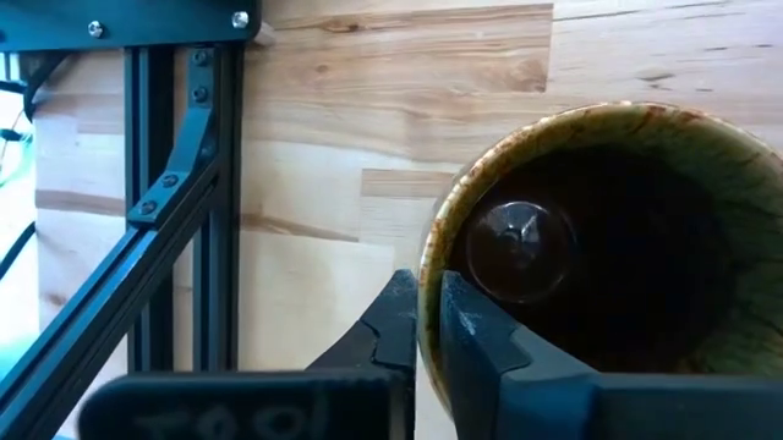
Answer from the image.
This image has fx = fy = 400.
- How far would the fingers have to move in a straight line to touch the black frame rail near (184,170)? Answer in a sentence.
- From the end effector fingertips to the black frame rail near (184,170) it is 169 mm.
